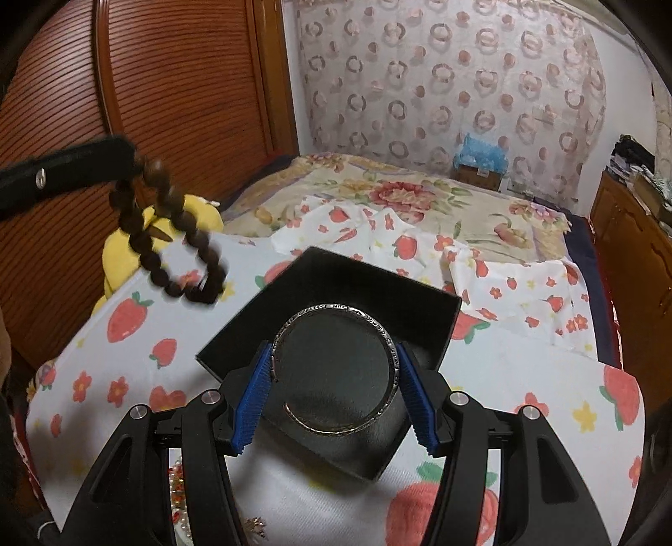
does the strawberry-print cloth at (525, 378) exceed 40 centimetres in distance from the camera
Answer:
No
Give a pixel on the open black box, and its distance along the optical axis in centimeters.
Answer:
(429, 303), 17 centimetres
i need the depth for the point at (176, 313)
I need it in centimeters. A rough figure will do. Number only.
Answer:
25
